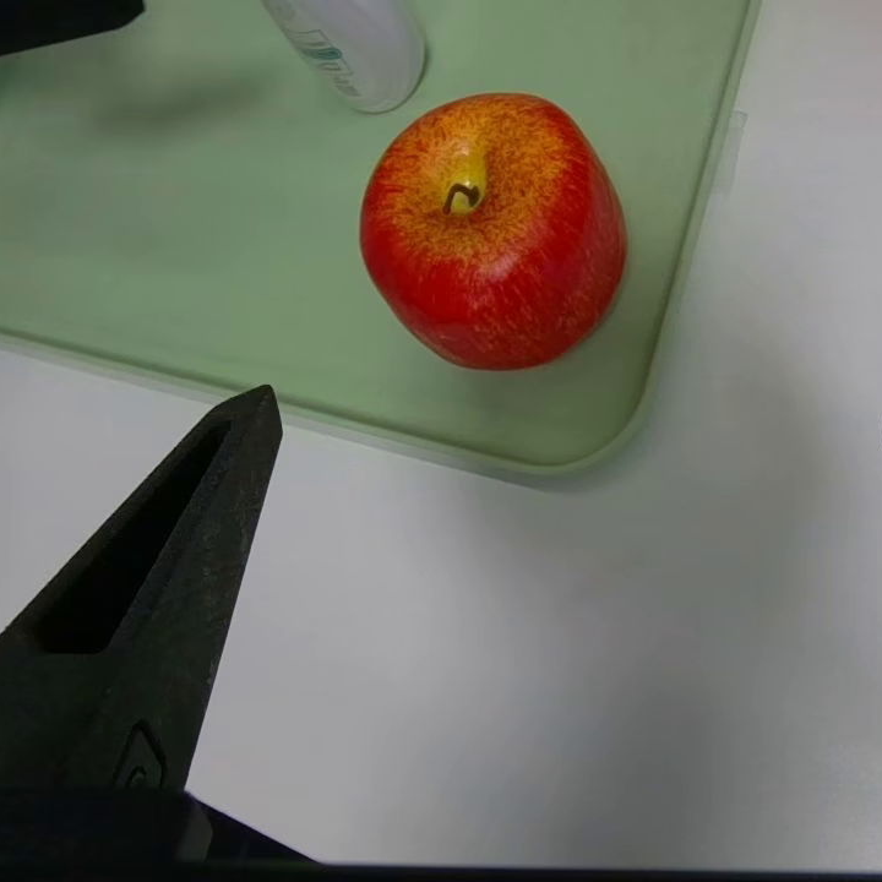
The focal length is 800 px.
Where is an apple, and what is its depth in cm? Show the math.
Location: (490, 230)
Opposite edges: (417, 120), (573, 346)
Size in the image = sqrt((573 - 417)^2 + (346 - 120)^2) = 275 px
Actual size ≈ 7.9 cm
Distance from the camera = focal length * actual size / size in the image = 800 * 7.9 / 275 = 23.0 cm
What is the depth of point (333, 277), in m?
0.312
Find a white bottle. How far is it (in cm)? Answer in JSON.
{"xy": [354, 38], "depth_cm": 28.6}
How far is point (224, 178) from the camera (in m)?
0.344
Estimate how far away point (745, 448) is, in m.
0.247
